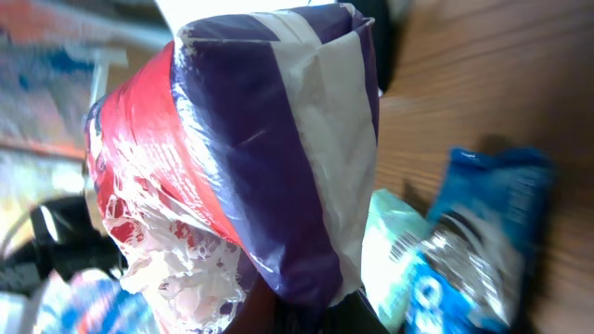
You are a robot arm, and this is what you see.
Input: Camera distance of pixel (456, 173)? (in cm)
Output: Around 17.2 cm
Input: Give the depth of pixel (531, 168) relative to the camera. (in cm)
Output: Around 13.9 cm
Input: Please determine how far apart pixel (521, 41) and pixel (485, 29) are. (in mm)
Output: Around 33 mm
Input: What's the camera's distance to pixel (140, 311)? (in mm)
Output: Around 1143 mm
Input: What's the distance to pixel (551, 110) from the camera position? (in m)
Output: Around 0.145 m
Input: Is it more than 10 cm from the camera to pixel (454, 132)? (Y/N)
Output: Y
